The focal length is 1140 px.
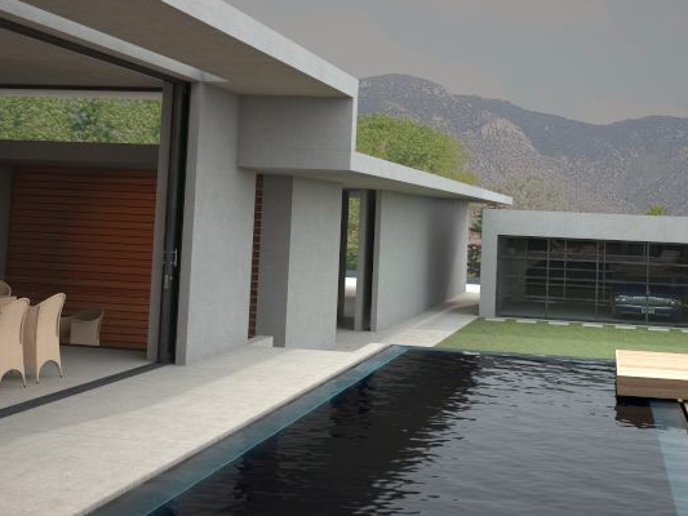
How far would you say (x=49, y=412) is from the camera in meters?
10.1

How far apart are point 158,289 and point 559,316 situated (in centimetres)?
1783

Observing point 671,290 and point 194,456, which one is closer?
point 194,456

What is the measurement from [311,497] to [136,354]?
6.82m

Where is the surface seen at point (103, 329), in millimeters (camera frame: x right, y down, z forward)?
(-3778, 1102, 18380)

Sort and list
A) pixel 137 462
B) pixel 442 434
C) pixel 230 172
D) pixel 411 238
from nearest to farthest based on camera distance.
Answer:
pixel 137 462
pixel 442 434
pixel 230 172
pixel 411 238

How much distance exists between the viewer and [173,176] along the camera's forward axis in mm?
13134

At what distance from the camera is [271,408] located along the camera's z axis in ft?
35.4

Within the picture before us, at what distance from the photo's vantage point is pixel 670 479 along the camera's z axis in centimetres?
843

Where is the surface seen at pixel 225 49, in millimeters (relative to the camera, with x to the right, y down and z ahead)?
(-1102, -1925, 10447)

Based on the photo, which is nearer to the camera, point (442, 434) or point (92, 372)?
point (442, 434)

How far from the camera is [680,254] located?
28695mm

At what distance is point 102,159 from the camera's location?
15.0 meters

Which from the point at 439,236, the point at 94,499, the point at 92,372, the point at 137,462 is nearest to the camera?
the point at 94,499

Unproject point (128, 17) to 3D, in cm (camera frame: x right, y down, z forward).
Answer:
(-170, -189, 887)

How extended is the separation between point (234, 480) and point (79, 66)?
6.02m

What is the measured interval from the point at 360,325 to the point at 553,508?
17.0m

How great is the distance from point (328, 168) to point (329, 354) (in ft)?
7.93

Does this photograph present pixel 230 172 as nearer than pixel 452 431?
No

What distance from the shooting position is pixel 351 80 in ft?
46.3

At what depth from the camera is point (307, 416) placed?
10.4 meters

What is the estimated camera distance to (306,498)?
750 centimetres

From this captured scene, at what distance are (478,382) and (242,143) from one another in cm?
431
